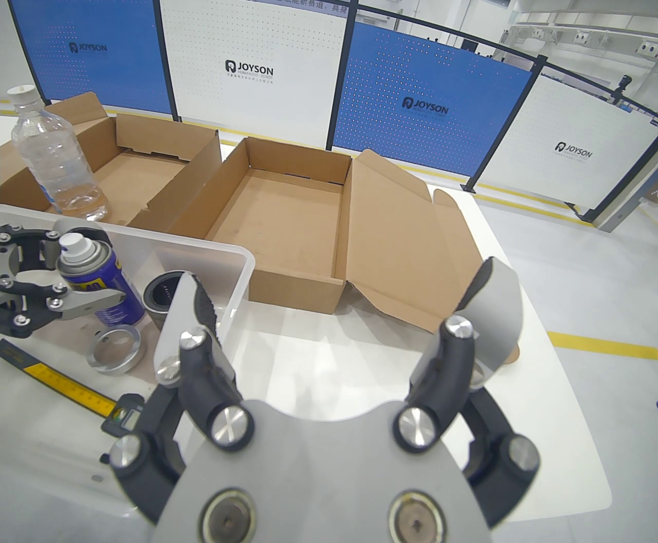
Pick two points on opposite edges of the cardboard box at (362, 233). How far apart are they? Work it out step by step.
Real span ~ 52.8 cm
Edges: (154, 198), (479, 254)
Span in the image = sqrt((479 - 154)**2 + (254 - 198)**2) = 330 px
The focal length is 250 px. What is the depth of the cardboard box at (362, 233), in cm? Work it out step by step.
Depth = focal length * real span / span in the image = 250 * 52.8 / 330 = 40.0 cm
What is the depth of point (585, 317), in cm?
146.0
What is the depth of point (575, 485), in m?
0.223
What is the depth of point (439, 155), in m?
2.282
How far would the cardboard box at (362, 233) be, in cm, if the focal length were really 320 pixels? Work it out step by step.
Depth = focal length * real span / span in the image = 320 * 52.8 / 330 = 51.2 cm
